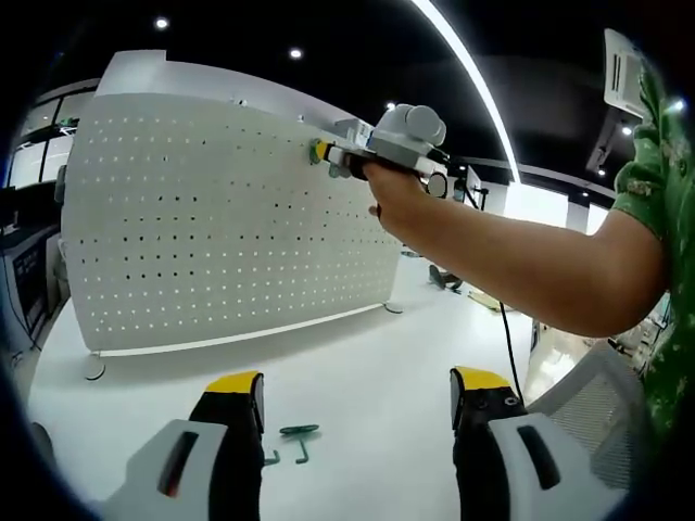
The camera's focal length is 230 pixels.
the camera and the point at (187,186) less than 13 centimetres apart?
No
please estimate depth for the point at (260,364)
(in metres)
Approximately 0.307 metres.
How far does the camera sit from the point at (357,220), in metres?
Close to 0.467 metres.
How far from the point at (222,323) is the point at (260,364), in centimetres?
They're about 9.1 centimetres apart.
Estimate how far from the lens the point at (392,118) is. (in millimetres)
Approximately 211 millimetres.
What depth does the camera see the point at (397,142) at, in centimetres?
Roughly 21.5 centimetres.
